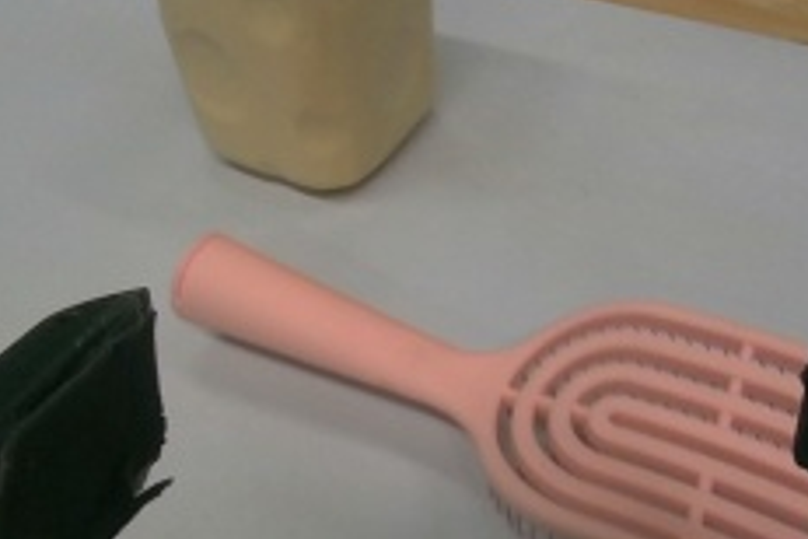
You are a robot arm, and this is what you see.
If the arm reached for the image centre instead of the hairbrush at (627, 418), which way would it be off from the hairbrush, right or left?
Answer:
Left.
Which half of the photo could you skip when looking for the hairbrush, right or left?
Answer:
Left.
